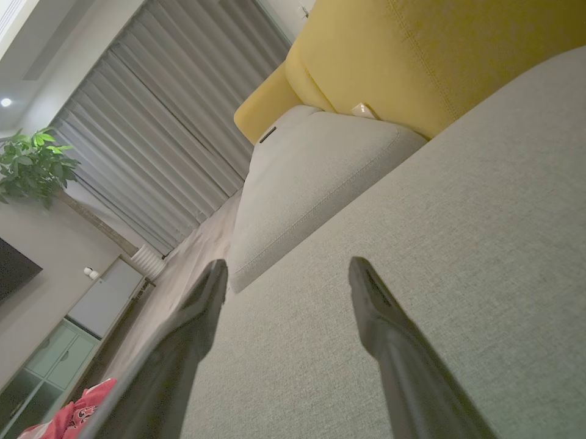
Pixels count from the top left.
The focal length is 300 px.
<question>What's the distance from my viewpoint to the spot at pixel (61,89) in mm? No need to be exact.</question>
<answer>Close to 3354 mm.</answer>
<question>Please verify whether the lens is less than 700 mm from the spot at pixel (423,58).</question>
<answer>yes</answer>
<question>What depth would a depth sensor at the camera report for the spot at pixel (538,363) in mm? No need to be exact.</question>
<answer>I'd estimate 150 mm.</answer>
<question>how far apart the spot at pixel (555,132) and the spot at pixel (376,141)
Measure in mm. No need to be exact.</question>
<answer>Somewhere around 415 mm.</answer>
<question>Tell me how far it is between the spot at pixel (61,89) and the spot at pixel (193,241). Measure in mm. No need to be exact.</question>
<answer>Roughly 2250 mm in a straight line.</answer>
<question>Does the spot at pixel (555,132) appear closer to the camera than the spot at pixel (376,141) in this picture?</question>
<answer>yes</answer>
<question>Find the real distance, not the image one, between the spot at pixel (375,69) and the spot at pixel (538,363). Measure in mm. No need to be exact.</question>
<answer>Straight line: 666 mm.</answer>
